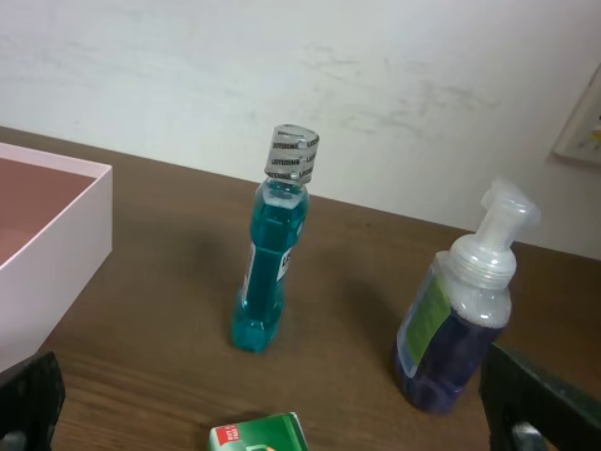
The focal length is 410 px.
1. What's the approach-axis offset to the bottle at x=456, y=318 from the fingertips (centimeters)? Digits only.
14.9
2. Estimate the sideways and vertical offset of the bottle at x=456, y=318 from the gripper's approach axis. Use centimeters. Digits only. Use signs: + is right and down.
13.2, 9.8
